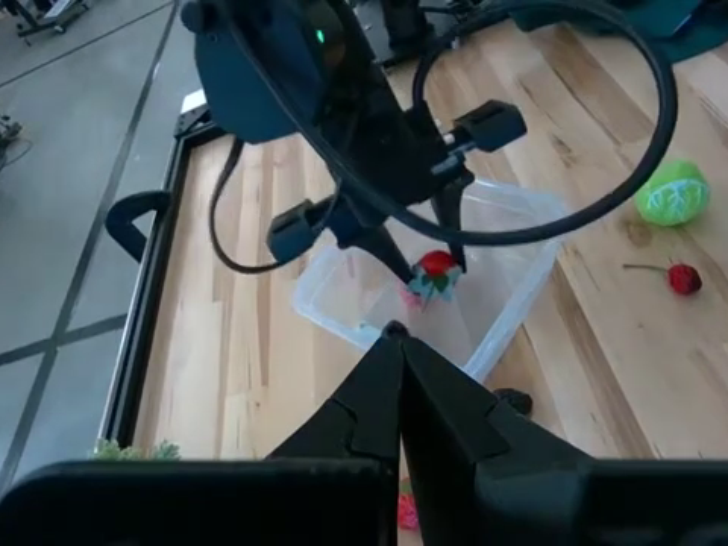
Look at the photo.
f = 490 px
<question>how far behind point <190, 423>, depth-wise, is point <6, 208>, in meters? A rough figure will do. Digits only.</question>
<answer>2.5</answer>
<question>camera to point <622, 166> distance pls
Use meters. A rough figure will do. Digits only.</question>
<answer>0.4</answer>
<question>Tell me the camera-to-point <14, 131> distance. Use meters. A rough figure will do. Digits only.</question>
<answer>3.6</answer>
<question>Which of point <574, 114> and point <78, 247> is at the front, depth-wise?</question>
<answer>point <574, 114></answer>
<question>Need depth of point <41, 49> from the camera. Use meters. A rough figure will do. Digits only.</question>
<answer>4.8</answer>
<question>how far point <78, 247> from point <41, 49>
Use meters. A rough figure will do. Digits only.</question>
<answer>3.6</answer>
